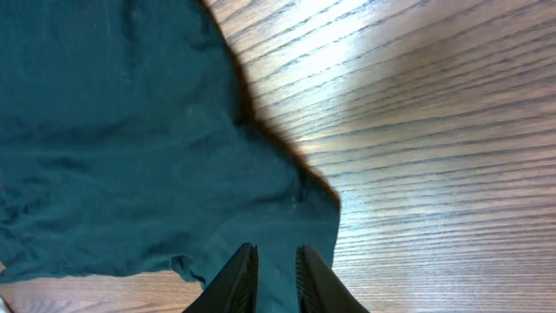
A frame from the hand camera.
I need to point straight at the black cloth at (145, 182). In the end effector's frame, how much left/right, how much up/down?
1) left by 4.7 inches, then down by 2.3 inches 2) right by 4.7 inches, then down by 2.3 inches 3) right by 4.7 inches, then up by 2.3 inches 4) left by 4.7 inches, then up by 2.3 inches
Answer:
1
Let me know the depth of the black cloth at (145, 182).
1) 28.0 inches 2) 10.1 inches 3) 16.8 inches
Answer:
2
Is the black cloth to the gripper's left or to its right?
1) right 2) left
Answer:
2
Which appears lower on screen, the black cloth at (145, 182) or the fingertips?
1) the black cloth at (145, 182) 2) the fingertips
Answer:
2
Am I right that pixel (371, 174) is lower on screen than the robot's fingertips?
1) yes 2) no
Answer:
2
